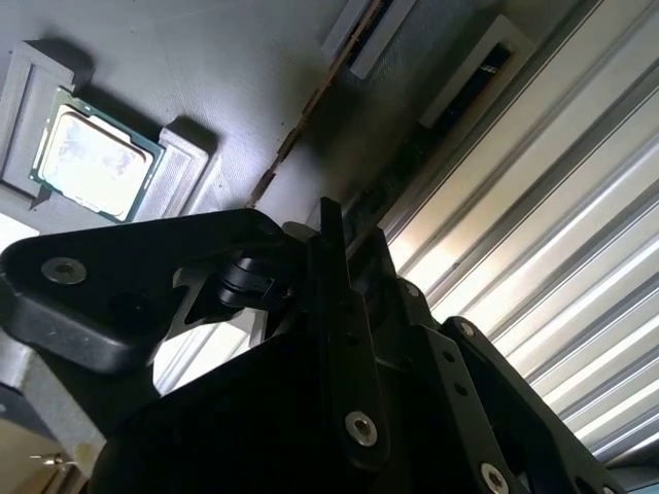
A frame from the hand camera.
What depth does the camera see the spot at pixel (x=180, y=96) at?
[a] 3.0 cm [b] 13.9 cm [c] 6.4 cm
[b] 13.9 cm
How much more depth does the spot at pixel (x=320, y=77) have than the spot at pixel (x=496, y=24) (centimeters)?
2.6 cm.
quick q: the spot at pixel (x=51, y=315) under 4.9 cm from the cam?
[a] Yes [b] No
[b] No
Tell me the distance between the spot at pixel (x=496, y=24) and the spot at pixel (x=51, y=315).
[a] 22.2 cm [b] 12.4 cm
[b] 12.4 cm
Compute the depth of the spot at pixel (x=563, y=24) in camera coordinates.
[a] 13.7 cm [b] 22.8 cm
[a] 13.7 cm
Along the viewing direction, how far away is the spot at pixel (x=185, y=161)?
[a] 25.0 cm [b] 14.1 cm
[b] 14.1 cm
